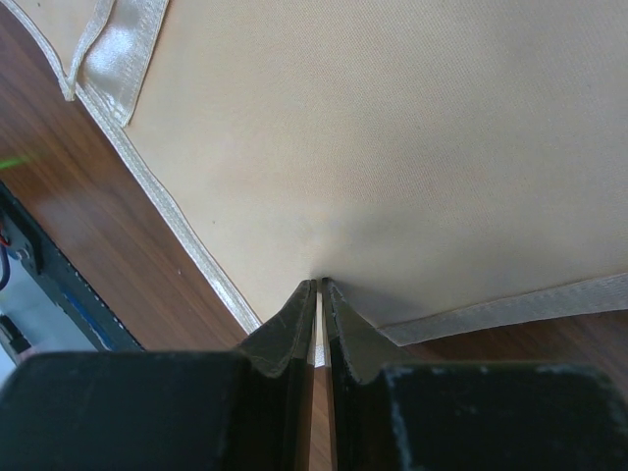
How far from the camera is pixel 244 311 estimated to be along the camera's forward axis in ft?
0.638

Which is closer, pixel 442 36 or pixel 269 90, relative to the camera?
pixel 442 36

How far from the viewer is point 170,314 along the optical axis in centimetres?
26.3

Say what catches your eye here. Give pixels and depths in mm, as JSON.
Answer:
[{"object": "cloth", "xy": [392, 129], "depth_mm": 105}]

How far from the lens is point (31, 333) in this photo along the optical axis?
65.1 centimetres

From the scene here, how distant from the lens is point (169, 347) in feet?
0.970

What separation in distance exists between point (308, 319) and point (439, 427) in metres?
0.082

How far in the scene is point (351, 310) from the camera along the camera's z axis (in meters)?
0.109

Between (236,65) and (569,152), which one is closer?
(569,152)

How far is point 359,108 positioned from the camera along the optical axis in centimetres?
10.8

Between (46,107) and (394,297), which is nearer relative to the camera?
(394,297)

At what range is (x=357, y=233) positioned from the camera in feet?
0.423

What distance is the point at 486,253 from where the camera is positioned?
10.6cm

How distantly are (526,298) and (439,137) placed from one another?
0.050m

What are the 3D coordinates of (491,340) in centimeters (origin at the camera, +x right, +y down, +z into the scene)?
(5.2, 3.1, 11.8)

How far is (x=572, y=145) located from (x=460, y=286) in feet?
0.160

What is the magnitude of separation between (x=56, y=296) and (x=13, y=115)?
22.3 cm

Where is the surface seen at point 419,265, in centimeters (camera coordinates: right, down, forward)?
(3.0, 0.7, 12.0)
